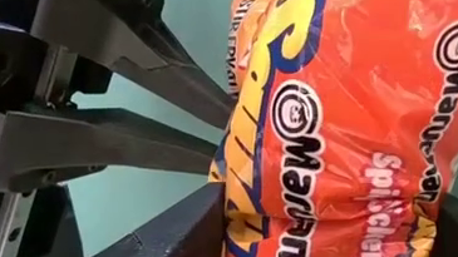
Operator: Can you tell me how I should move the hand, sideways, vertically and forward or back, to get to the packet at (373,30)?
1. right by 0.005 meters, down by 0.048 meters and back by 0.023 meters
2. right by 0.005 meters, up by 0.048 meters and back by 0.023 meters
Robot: 2
